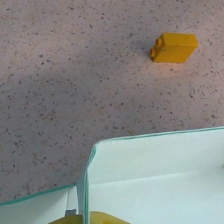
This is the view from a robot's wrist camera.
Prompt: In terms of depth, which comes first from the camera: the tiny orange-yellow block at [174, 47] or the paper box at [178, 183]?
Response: The paper box, by the look of it.

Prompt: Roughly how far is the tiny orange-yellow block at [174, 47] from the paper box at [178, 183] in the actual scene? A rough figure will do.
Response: 205 mm

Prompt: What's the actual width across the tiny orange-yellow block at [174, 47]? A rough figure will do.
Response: Approximately 45 mm.

